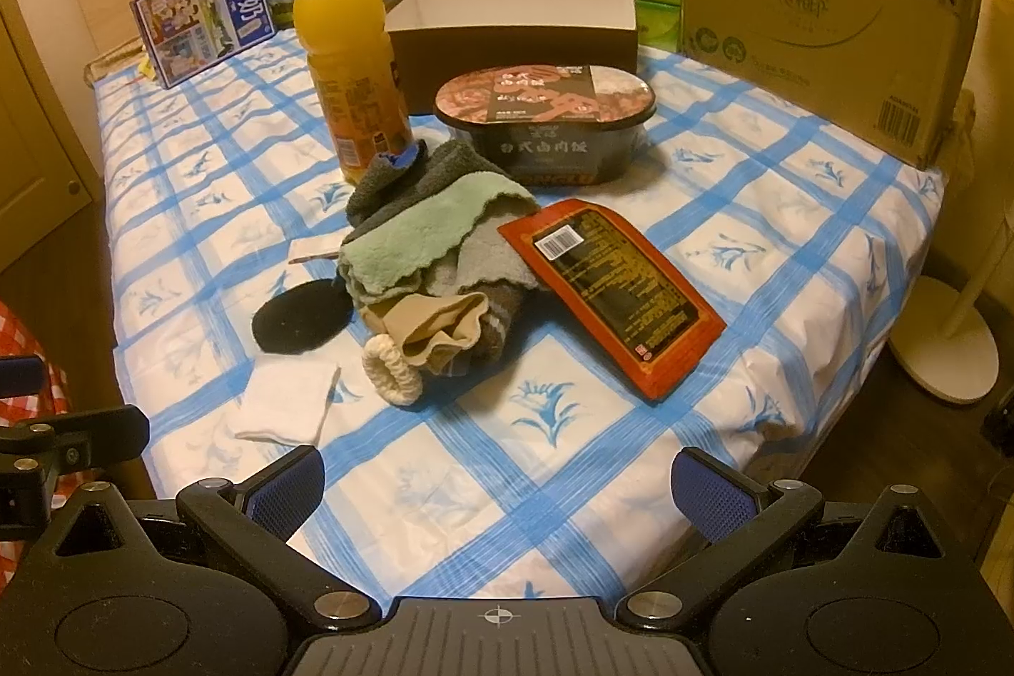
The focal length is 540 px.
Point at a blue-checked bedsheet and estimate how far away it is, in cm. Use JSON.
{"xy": [524, 478], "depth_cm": 32.3}
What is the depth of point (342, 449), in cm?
35.0
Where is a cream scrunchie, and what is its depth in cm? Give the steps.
Pixel: (397, 382)
Edges: (366, 342), (414, 402)
Size in the image = √((414 - 366)² + (402 - 342)²) = 77 px
Actual size ≈ 5.1 cm
Depth = focal length × actual size / size in the image = 540 × 5.1 / 77 = 35.8 cm
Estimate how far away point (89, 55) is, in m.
1.25
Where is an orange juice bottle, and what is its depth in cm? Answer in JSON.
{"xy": [338, 8], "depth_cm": 40.8}
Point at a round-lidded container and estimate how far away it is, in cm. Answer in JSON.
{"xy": [552, 124], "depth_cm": 44.7}
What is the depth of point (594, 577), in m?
0.29
